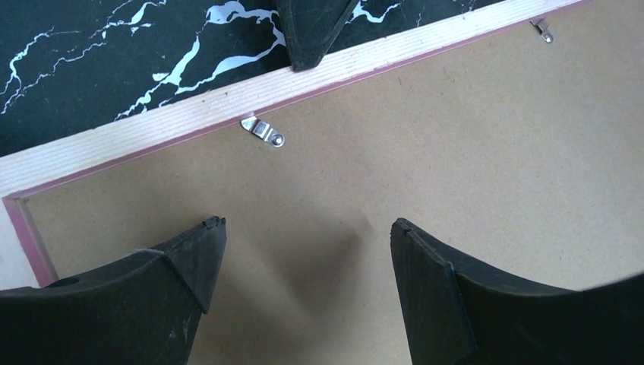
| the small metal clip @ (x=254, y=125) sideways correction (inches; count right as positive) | -1 |
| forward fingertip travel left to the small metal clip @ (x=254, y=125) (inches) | 2 |
